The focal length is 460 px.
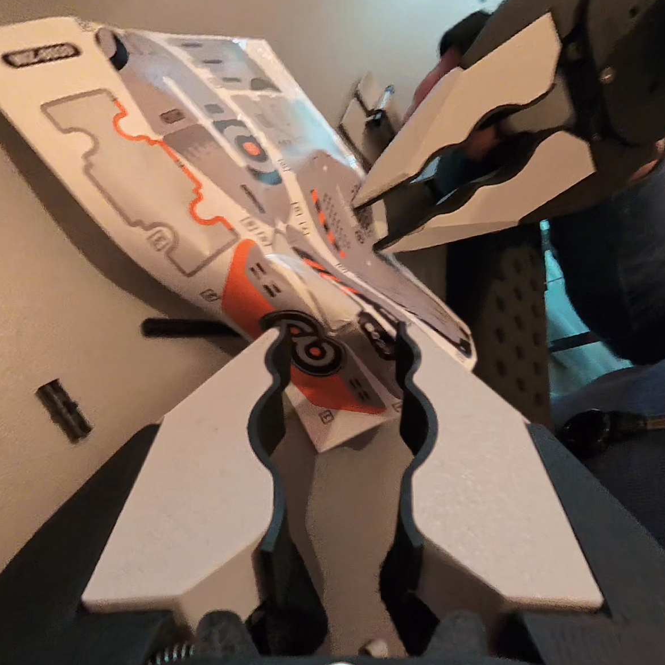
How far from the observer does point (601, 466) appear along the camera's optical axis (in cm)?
25.3

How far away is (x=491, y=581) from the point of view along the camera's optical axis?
2.37 inches

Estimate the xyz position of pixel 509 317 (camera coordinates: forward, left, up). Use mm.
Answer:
(277, -108, 7)

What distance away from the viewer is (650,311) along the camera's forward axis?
373 mm

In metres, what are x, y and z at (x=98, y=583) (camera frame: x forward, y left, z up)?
(0.062, 0.033, -0.035)

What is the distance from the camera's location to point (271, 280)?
0.474ft

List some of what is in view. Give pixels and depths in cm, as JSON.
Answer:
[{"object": "small black pin", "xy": [62, 409], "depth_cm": 11.7}]

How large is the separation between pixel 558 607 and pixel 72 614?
6.5 centimetres

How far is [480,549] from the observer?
6.5 cm

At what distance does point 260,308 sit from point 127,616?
9.8 cm

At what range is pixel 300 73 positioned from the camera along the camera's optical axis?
0.234 meters

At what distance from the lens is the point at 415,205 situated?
253 mm

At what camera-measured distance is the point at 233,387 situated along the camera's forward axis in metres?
0.104

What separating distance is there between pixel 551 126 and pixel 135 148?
0.179 metres
